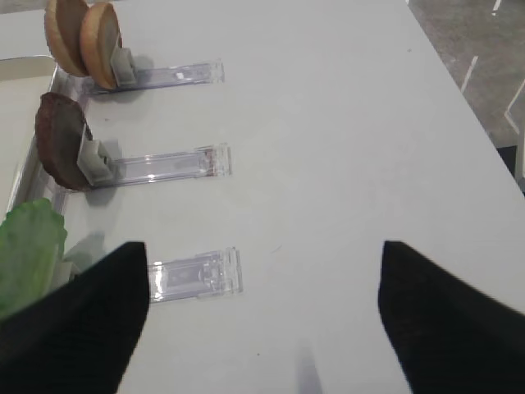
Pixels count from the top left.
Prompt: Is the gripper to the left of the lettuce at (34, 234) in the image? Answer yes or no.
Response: No.

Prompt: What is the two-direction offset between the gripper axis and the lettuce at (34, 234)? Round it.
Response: Go 17 centimeters left and 7 centimeters down.

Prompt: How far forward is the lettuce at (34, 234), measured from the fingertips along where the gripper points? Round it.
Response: I'd say 15 centimeters.

